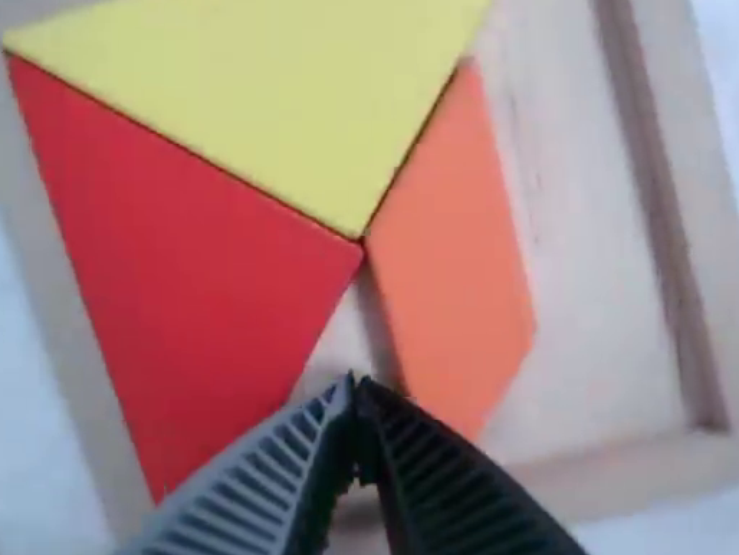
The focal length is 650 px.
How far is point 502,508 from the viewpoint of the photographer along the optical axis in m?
0.089

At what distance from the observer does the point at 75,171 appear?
11.5 centimetres

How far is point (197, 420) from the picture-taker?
0.118m

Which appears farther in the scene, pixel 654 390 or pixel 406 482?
pixel 654 390

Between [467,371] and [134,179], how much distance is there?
0.067 metres

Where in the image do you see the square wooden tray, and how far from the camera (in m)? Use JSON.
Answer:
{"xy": [732, 355], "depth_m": 0.114}

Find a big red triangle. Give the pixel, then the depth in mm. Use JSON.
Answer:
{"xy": [177, 309], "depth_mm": 116}

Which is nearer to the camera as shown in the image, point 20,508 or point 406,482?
point 406,482

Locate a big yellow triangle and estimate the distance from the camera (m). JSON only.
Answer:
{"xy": [295, 66], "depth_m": 0.111}

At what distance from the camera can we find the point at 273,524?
0.088 m

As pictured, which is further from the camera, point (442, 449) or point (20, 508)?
point (20, 508)

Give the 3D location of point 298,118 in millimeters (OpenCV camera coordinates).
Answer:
(-12, -27, 112)

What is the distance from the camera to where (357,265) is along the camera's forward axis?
11.3 cm

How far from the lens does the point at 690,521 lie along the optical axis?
0.394 feet

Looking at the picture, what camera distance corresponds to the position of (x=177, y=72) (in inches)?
4.41

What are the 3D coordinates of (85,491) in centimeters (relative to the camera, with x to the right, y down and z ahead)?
(-5.4, 4.1, 12.6)

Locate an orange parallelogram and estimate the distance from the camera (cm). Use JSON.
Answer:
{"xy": [450, 268], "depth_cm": 11.3}

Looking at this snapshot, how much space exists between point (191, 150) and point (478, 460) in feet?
0.229

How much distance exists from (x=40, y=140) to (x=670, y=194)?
111 millimetres

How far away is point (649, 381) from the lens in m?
0.118
